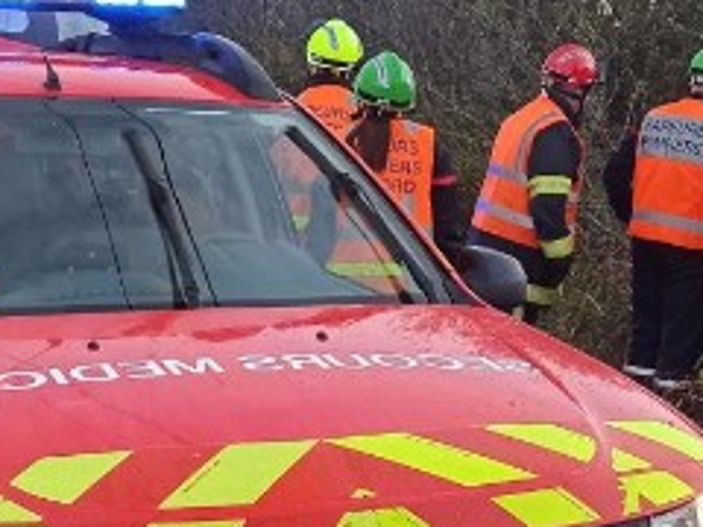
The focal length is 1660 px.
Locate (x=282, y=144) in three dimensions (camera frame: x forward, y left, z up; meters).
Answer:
(4.19, 0.17, 0.30)

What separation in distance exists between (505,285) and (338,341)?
0.88 m

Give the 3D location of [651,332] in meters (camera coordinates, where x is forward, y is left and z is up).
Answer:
(8.08, -1.46, -0.33)

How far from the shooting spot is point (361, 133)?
284 inches

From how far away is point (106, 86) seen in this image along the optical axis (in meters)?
4.05

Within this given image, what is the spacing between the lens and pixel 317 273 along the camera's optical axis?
3.80 m

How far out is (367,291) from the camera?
3772 millimetres

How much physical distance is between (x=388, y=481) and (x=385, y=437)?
0.53 ft

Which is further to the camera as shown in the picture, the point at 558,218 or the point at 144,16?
the point at 558,218

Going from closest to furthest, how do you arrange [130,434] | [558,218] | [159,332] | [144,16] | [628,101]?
[130,434] → [159,332] → [144,16] → [558,218] → [628,101]

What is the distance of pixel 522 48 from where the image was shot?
39.9ft

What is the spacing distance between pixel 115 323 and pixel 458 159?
891 centimetres

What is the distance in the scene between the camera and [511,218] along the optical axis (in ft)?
25.2

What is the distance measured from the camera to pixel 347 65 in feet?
25.9

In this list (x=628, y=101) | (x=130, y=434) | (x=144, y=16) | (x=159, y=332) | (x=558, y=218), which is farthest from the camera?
(x=628, y=101)

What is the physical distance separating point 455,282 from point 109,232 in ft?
2.73

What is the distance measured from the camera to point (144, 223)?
3.69m

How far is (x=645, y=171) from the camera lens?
781 centimetres

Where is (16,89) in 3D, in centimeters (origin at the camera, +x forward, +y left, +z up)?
(390, 79, 41)

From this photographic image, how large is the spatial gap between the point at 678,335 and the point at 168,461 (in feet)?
18.3

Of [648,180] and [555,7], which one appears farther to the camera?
[555,7]

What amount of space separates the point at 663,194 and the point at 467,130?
179 inches
